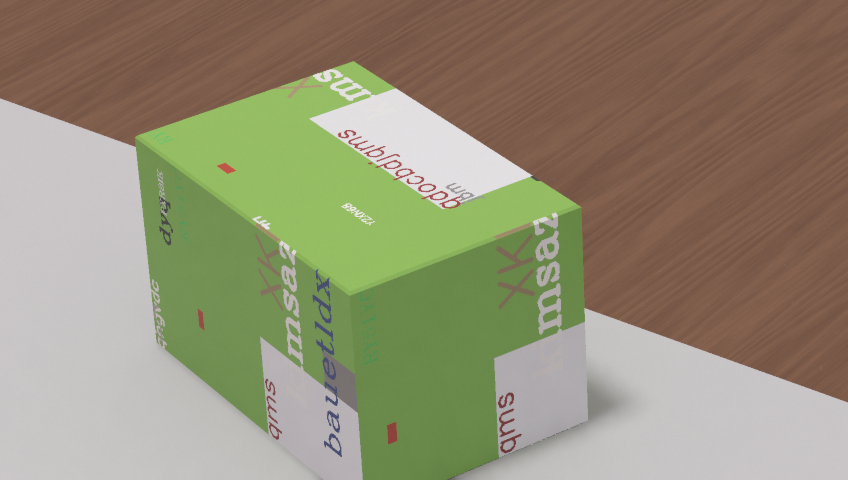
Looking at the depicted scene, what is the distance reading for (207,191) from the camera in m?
0.918

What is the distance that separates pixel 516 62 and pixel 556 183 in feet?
0.823

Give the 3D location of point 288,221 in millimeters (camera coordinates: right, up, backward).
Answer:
(-37, 5, -899)

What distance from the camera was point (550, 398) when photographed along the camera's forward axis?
922 mm

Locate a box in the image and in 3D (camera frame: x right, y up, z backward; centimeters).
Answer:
[365,279], at (-1.5, -1.0, -87.0)

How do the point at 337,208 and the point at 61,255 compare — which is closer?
the point at 337,208

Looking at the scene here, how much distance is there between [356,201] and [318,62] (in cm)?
236.4

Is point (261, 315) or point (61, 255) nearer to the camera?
point (261, 315)

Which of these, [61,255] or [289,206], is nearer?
[289,206]

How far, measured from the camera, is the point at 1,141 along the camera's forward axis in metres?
1.101

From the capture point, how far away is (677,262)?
2.890m

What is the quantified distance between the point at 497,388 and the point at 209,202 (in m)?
0.095

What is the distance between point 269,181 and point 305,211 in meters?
0.021

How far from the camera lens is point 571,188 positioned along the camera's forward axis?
9.893ft

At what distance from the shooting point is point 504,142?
3.099m

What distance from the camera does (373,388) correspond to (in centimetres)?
88.2

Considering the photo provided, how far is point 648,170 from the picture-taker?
303.7 cm

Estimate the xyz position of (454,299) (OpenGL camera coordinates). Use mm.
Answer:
(8, -16, -886)
